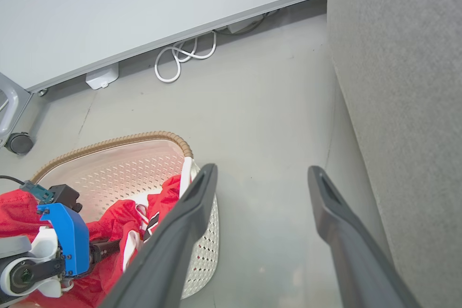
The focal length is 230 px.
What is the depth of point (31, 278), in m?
0.226
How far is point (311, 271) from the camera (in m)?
0.339
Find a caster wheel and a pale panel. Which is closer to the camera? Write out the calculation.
Caster wheel: at (19, 143), depth ≈ 61.3 cm
Pale panel: at (106, 21), depth ≈ 54.0 cm
Compare the depths: 54.0 < 61.3
Answer: pale panel
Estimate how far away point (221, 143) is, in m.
0.490
